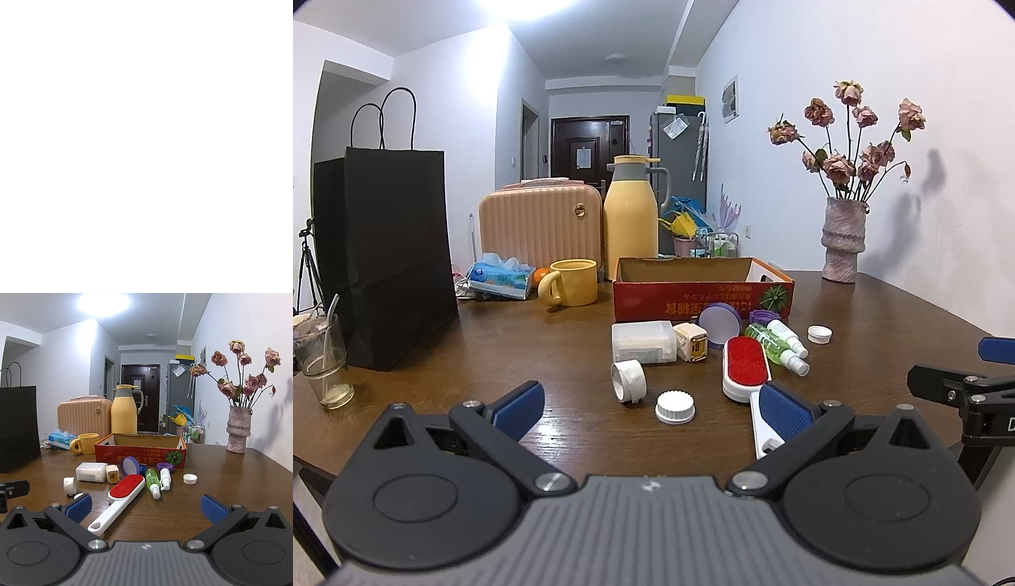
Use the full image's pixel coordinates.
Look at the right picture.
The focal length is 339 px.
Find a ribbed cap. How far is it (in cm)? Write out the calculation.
Position in the image: (674, 406)
Edges: (654, 407), (694, 407)
Span in pixels = 694 - 654 = 40 px
Real span ≈ 4.0 cm
Distance = focal length × real span / span in pixels = 339 × 4.0 / 40 = 33.9 cm
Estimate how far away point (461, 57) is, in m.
2.166
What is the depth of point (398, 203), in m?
0.401
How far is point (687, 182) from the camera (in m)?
3.239
